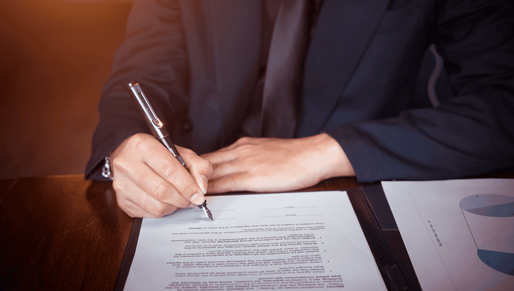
> Which is closest to the camera between the silver pen seen at (158,130) and pixel (471,56)?
Options: the silver pen seen at (158,130) | pixel (471,56)
the silver pen seen at (158,130)
> Guess how far pixel (495,162) is from the lens.
Options: 167 mm | 318 mm | 605 mm
318 mm
> Depth reading at pixel (178,237)?
Options: 149 mm | 686 mm | 413 mm | 248 mm
248 mm
> Find the depth of pixel (260,217).
Options: 576 mm | 122 mm | 265 mm | 1253 mm
265 mm
> From the silver pen seen at (158,130), how far is pixel (260,217)?
Options: 55 mm | 113 mm | 79 mm
113 mm
